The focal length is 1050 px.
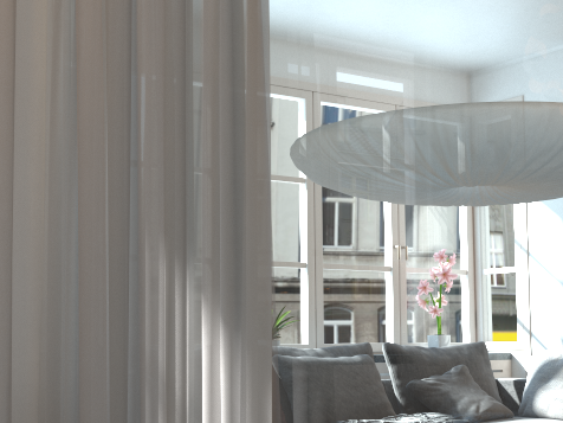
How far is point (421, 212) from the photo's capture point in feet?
8.68

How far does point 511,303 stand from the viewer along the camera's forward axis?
2372 mm

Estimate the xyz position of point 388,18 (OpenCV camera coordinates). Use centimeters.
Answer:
(29, -51, 281)

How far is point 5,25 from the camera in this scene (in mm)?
1496

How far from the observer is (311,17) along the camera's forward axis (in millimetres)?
3105

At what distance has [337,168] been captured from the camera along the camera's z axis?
9.67ft

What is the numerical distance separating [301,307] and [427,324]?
0.55 metres

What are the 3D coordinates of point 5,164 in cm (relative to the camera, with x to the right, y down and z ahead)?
(-39, -7, 147)

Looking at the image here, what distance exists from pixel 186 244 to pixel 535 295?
0.99 m

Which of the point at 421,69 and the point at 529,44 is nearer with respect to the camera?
the point at 529,44

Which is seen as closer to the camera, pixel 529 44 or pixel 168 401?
pixel 168 401

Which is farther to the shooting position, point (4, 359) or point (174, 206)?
point (174, 206)

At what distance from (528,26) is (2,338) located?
1.47 m

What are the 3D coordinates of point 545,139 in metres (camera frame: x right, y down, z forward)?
(0.59, -0.16, 2.32)

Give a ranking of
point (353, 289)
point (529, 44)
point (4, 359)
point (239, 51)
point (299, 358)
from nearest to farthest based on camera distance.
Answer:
point (4, 359) → point (239, 51) → point (529, 44) → point (353, 289) → point (299, 358)

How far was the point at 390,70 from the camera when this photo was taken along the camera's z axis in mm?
2784

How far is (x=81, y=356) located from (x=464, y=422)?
123 cm

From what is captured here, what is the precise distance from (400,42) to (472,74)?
296 millimetres

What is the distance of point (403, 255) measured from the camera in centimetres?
269

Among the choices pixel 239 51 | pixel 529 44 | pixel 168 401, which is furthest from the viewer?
pixel 529 44

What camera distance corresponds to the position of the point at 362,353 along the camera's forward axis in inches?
110

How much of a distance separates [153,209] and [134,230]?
0.09 meters

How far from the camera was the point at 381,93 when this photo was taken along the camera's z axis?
9.22ft
